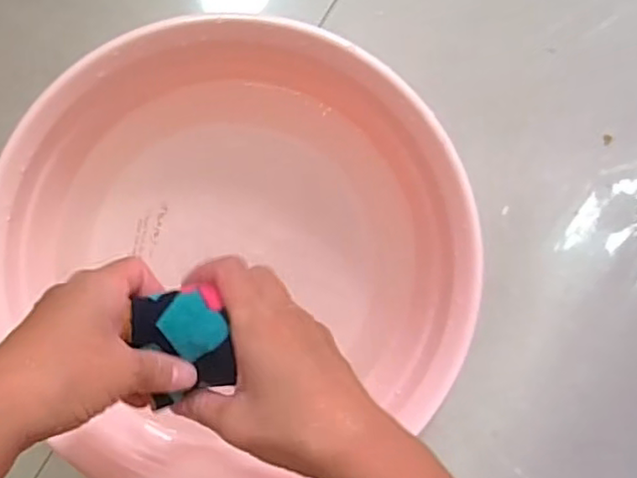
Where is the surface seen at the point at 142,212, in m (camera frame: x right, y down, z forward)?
(-0.136, -0.021, 0.502)

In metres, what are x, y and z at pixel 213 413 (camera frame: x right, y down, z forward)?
(-0.054, 0.089, 0.331)

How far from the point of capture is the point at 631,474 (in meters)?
0.56

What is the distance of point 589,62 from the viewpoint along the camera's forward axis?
0.55 metres

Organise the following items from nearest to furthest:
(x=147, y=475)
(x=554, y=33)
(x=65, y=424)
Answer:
1. (x=65, y=424)
2. (x=147, y=475)
3. (x=554, y=33)

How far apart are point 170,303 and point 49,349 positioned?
0.08 meters

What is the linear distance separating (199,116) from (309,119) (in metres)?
0.08

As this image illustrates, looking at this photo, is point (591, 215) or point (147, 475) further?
point (591, 215)

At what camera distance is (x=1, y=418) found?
0.785ft

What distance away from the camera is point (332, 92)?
452 mm

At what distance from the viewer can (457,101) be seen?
54.9cm

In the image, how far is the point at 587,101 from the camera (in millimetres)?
556

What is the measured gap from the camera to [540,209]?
551mm

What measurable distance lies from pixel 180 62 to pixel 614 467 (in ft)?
1.50

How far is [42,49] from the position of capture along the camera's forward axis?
525mm

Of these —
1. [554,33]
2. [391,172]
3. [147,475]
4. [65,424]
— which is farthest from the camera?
[554,33]

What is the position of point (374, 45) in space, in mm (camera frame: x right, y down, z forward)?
(41, -150, 542)

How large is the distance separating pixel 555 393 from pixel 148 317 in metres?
0.37

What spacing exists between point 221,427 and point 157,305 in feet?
0.23

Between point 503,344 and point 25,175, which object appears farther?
point 503,344

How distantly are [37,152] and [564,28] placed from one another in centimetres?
39.9

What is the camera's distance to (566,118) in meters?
0.55

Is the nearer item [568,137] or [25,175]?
[25,175]
